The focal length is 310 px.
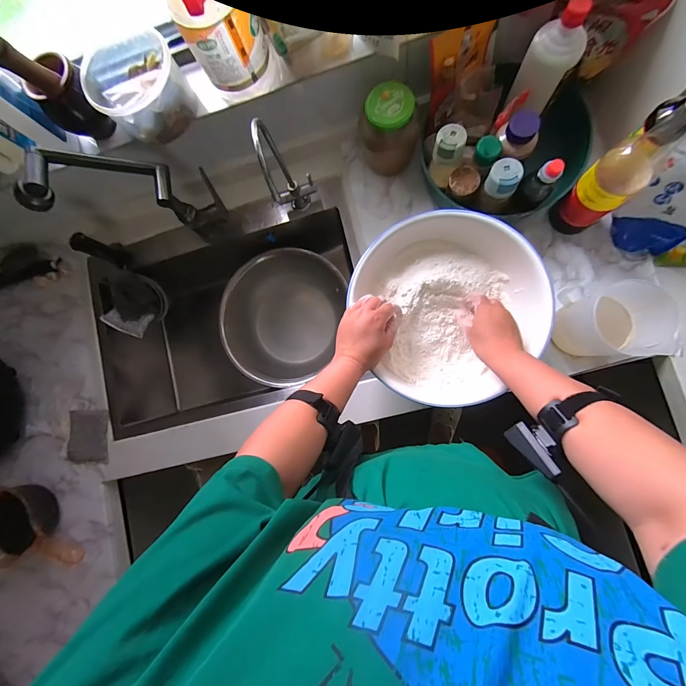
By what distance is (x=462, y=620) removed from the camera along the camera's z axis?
0.554 feet

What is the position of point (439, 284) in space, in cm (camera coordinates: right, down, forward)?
(17.1, -10.3, 54.4)

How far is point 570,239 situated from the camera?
0.60m

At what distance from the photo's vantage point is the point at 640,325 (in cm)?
49.2

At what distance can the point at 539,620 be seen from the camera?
166 millimetres

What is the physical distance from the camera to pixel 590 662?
5.89 inches

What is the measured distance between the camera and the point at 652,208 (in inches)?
19.88

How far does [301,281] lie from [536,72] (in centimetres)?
58.1

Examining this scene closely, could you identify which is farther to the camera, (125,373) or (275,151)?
(125,373)

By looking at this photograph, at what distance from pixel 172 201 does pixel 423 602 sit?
2.204 ft

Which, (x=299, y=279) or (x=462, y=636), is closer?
(x=462, y=636)

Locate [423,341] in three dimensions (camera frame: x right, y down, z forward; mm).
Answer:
(150, -3, 575)

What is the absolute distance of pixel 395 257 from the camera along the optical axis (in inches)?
22.83

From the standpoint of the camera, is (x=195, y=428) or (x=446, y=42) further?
(x=195, y=428)

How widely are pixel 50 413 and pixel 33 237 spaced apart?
15.42 inches

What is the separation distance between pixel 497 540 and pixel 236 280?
0.69 meters

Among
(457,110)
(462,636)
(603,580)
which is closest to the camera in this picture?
(462,636)

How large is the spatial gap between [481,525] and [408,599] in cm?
8.5

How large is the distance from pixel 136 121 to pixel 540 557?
0.73 m

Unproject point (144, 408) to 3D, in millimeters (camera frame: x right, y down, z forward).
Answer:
(-488, 162, 757)

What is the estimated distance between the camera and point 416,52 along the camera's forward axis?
539 mm

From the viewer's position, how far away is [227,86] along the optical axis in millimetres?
496

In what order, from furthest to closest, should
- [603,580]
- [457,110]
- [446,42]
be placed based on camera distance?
[457,110]
[446,42]
[603,580]
